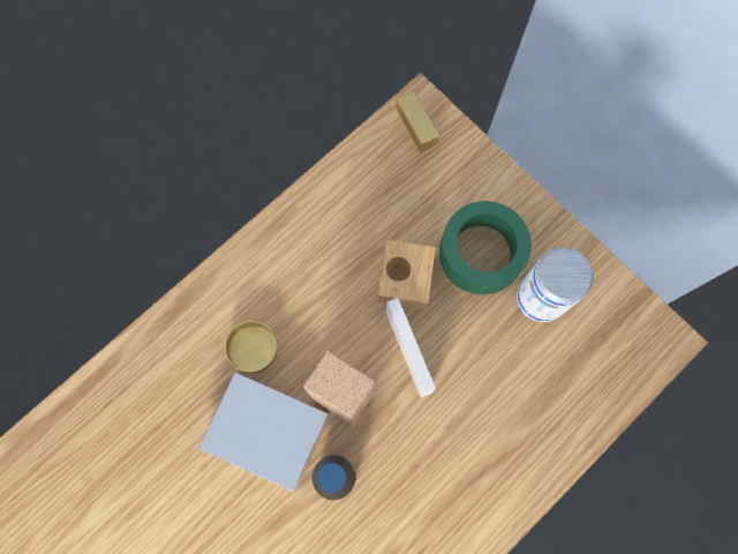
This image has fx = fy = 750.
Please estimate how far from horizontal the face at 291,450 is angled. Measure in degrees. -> 0
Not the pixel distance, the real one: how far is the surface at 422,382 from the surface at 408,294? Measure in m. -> 0.12
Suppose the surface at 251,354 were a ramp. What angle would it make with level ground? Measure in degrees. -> 0
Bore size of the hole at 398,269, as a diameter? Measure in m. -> 0.03
